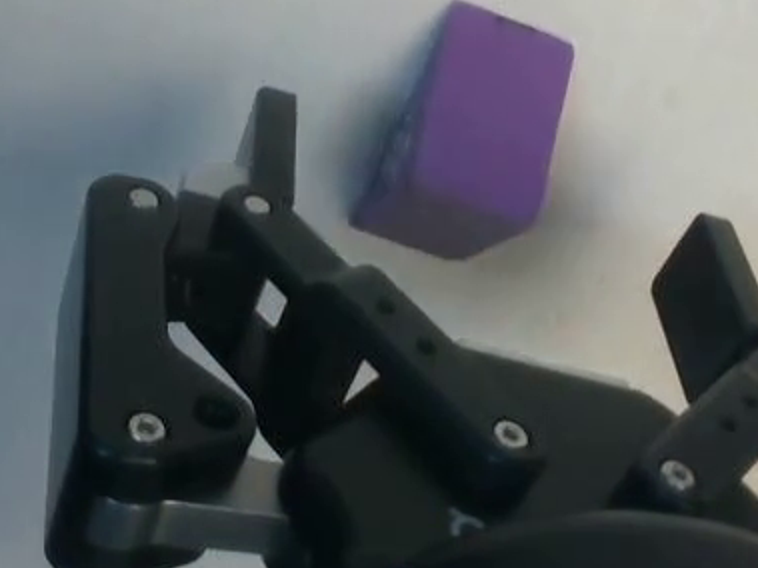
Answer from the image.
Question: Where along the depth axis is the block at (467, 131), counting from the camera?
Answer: The block at (467, 131) is at a depth of 25.5 centimeters.

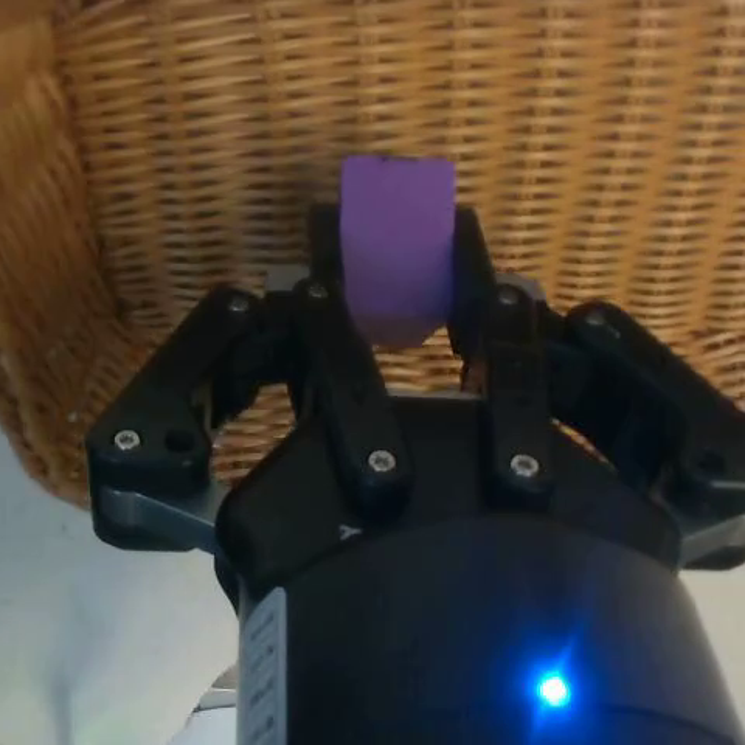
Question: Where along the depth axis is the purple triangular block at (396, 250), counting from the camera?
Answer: The purple triangular block at (396, 250) is at a depth of 20.7 centimeters.

